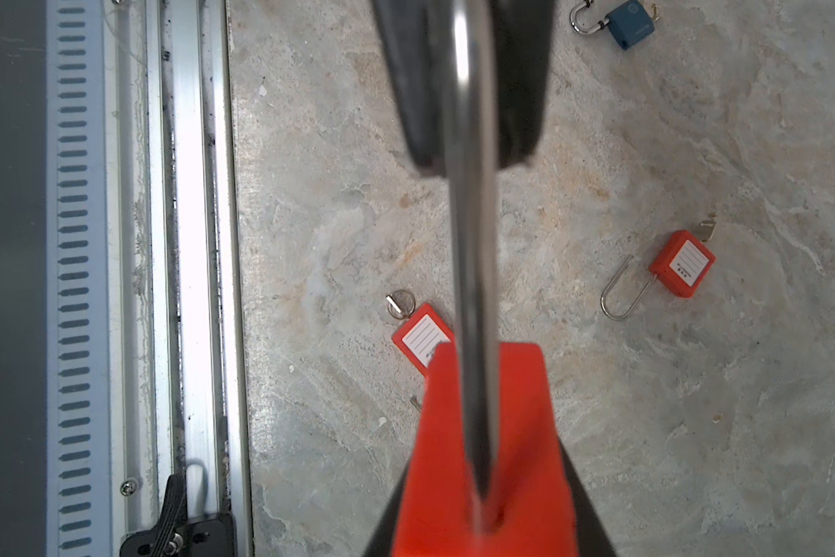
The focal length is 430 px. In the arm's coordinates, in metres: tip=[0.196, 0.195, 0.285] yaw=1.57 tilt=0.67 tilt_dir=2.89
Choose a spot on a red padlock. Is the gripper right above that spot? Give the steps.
Red padlock: pixel (420, 336)
Going straight down, the gripper lands at: (410, 346)
Gap right in the image: about 0.009 m
Gap up in the image: about 0.007 m
Image right, in the arm's axes = (cos(yaw), sin(yaw)) = (cos(1.57), sin(1.57)) = (0.001, 1.000)
Image up, in the arm's axes = (-sin(yaw), cos(yaw)) = (-1.000, 0.001)
Move = gap right * image right + gap up * image up = 0.009 * (0.001, 1.000) + 0.007 * (-1.000, 0.001) = (-0.007, 0.009) m
Target = tip + move = (0.196, 0.195) + (-0.007, 0.009) = (0.189, 0.204) m
Distance to move = sqrt((-0.007)^2 + 0.009^2) = 0.011 m
Lined up (within 0.02 m)? 0.011 < 0.02, so yes
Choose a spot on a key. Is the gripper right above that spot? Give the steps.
Key: pixel (400, 301)
Going straight down, the gripper lands at: (410, 346)
Gap right in the image: about -0.008 m
Gap up in the image: about 0.032 m
Image right, in the arm's axes = (cos(yaw), sin(yaw)) = (cos(1.57), sin(1.57)) = (0.001, 1.000)
Image up, in the arm's axes = (-sin(yaw), cos(yaw)) = (-1.000, 0.001)
Move = gap right * image right + gap up * image up = -0.008 * (0.001, 1.000) + 0.032 * (-1.000, 0.001) = (-0.032, -0.008) m
Target = tip + move = (0.196, 0.195) + (-0.032, -0.008) = (0.164, 0.187) m
Distance to move = sqrt((-0.032)^2 + (-0.008)^2) = 0.033 m
Lined up (within 0.02 m)? 0.033 >= 0.02, so no
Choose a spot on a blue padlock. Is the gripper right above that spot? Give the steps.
Blue padlock: pixel (630, 22)
Going straight down, the gripper lands at: (410, 346)
Gap right in the image: about 0.206 m
Gap up in the image: about 0.281 m
Image right, in the arm's axes = (cos(yaw), sin(yaw)) = (cos(1.57), sin(1.57)) = (0.001, 1.000)
Image up, in the arm's axes = (-sin(yaw), cos(yaw)) = (-1.000, 0.001)
Move = gap right * image right + gap up * image up = 0.206 * (0.001, 1.000) + 0.281 * (-1.000, 0.001) = (-0.281, 0.206) m
Target = tip + move = (0.196, 0.195) + (-0.281, 0.206) = (-0.085, 0.401) m
Distance to move = sqrt((-0.281)^2 + 0.206^2) = 0.348 m
Lined up (within 0.02 m)? 0.348 >= 0.02, so no
